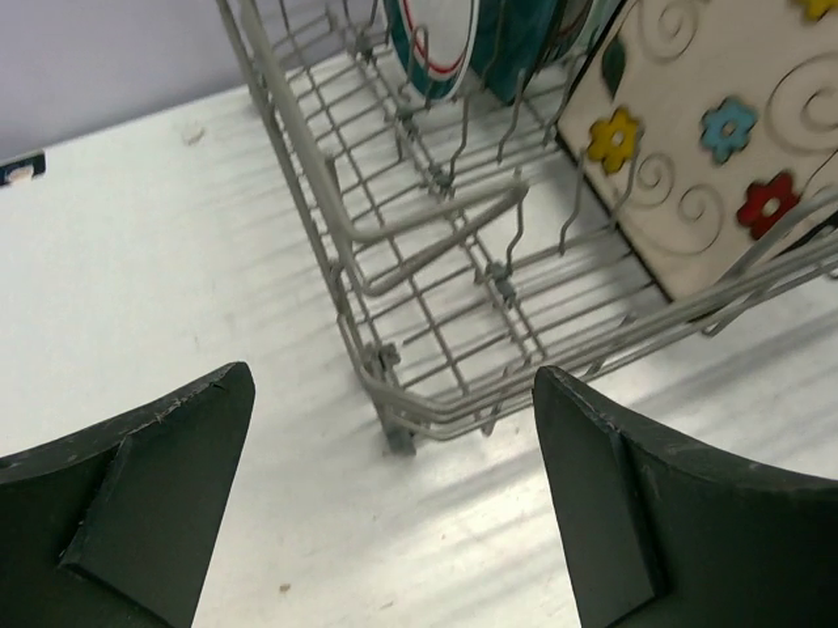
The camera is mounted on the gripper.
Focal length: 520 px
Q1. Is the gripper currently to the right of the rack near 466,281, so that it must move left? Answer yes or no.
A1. No

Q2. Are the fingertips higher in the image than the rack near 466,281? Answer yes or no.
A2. No

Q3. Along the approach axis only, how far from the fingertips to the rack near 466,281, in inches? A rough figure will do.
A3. 8

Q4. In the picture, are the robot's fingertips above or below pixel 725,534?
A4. Above

